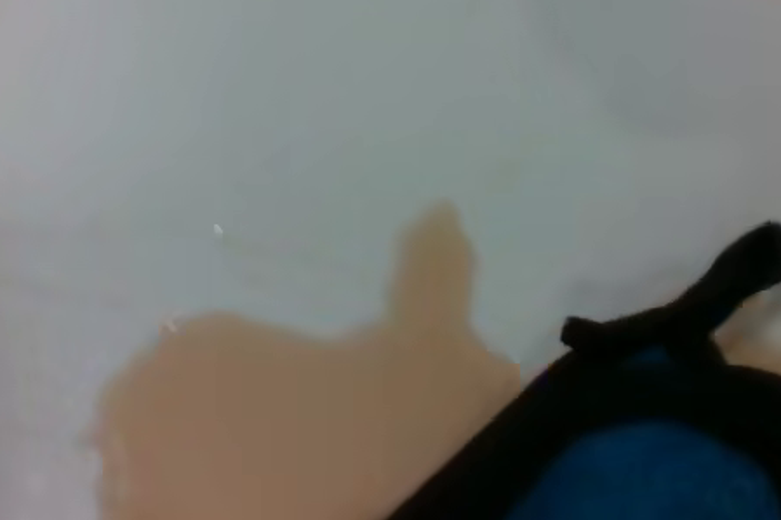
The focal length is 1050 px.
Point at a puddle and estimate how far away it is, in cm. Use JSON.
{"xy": [258, 442], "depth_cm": 21.0}
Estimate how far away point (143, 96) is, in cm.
25.2
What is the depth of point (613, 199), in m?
0.223
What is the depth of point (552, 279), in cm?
21.8
